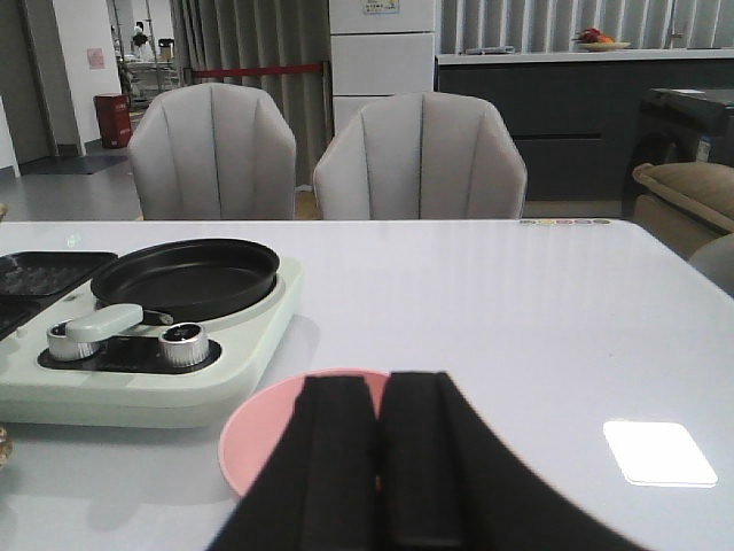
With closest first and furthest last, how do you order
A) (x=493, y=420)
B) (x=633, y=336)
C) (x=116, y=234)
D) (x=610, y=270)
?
1. (x=493, y=420)
2. (x=633, y=336)
3. (x=610, y=270)
4. (x=116, y=234)

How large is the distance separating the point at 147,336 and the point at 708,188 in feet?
4.462

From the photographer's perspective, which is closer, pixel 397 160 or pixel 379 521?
pixel 379 521

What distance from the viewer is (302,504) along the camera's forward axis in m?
0.075

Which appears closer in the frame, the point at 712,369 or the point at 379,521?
the point at 379,521

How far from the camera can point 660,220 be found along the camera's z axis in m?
1.483

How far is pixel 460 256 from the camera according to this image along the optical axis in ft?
2.470

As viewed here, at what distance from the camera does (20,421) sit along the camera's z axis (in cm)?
39.8

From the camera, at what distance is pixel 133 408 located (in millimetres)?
382

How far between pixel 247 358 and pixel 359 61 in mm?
2998

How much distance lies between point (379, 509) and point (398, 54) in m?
3.245

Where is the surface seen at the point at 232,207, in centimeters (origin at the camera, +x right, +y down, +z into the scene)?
(-42.5, -17.8, 182.2)

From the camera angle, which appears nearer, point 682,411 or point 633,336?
point 682,411

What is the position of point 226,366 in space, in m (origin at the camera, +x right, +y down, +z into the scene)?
(-0.096, 0.073, 0.396)

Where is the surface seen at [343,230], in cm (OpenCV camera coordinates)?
(-3.2, -5.0, 87.0)

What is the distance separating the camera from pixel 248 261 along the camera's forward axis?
22.59 inches

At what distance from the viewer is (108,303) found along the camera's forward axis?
46.8 centimetres

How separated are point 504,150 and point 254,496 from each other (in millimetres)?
1226

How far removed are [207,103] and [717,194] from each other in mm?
1427

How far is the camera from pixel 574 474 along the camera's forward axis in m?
0.374

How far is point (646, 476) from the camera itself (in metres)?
0.370

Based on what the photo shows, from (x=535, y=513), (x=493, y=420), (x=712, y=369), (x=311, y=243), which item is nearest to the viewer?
(x=535, y=513)
